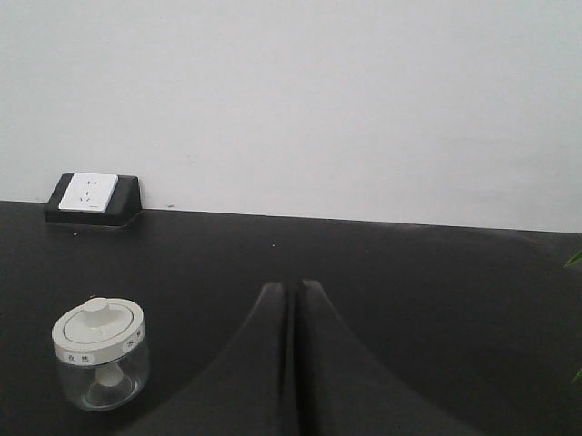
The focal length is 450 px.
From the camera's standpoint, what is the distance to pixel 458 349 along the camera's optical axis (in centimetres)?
52.6

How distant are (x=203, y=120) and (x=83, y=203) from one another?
265mm

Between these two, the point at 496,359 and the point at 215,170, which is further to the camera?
the point at 215,170

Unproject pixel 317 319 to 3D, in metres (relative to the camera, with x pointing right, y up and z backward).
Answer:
(0.006, -0.025, -0.098)

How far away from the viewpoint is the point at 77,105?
83.0 cm

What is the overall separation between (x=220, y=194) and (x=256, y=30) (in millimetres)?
310

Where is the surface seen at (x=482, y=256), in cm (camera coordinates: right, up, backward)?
(31.3, -8.6, -73.8)

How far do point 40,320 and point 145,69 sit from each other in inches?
17.74

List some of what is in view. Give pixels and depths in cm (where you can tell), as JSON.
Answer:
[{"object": "black worktop", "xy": [436, 301], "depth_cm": 61.7}, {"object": "glass jar", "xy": [101, 355]}]

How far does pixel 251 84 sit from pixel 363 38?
0.668ft

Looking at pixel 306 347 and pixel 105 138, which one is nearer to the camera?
pixel 306 347

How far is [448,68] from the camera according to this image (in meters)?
0.747

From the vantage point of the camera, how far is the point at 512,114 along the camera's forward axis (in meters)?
0.767

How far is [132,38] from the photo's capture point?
774 millimetres

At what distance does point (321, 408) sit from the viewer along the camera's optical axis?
0.068 metres

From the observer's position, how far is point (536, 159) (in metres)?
0.793

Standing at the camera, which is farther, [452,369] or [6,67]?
[6,67]

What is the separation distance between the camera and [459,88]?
2.485 ft
